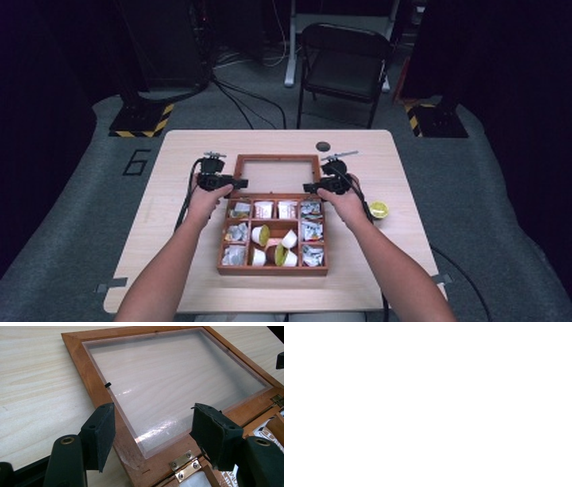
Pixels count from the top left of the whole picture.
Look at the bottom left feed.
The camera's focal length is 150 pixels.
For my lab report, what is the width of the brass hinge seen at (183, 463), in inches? 0.6 inches.
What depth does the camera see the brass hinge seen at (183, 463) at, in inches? 4.6 inches.
